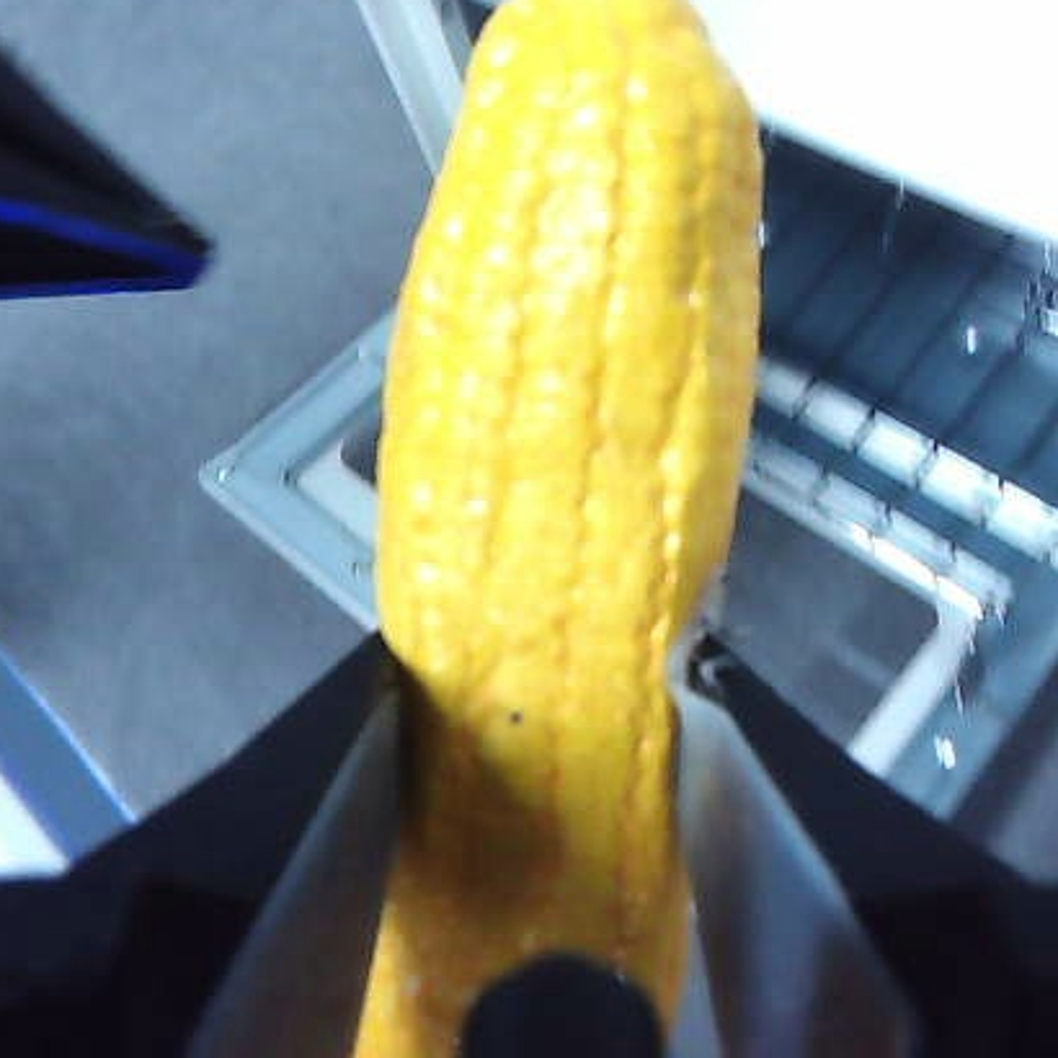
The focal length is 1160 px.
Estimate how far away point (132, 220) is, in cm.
21.8
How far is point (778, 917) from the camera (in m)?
0.092
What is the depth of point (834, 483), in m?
0.445
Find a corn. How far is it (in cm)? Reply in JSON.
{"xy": [566, 491], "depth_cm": 11.0}
